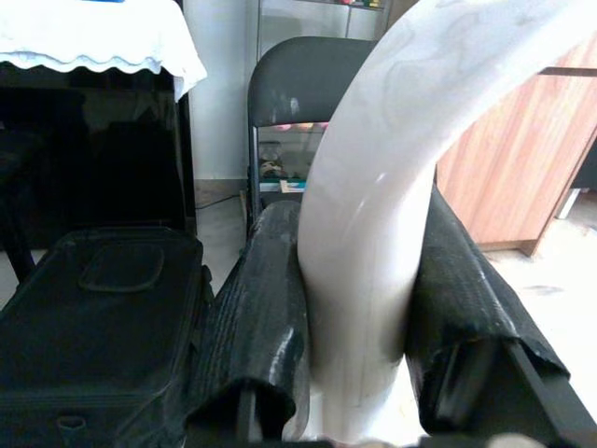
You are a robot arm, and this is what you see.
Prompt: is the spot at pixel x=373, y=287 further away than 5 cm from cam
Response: Yes.

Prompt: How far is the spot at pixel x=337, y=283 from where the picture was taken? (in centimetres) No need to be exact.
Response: 6 cm.

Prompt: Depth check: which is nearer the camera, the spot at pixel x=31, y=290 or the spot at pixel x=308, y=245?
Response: The spot at pixel x=308, y=245.

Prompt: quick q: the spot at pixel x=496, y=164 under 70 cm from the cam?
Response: No.

